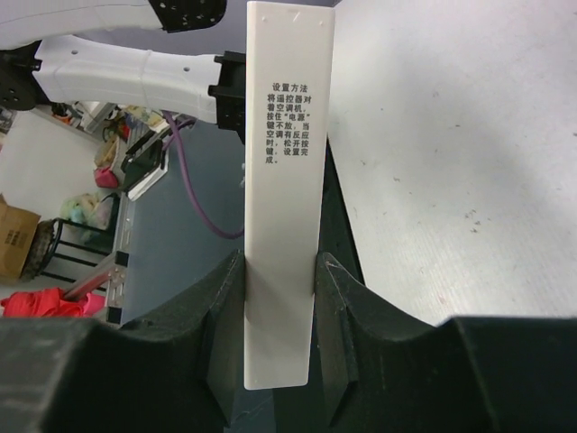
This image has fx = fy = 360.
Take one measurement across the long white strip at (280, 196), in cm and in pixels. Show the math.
True size: about 2.7 cm
Opposite edges: (246, 195), (320, 198)
Size in the image = sqrt((320 - 246)^2 + (198 - 195)^2) = 74 px
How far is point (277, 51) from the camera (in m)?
0.116
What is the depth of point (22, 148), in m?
2.273
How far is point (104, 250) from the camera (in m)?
2.188
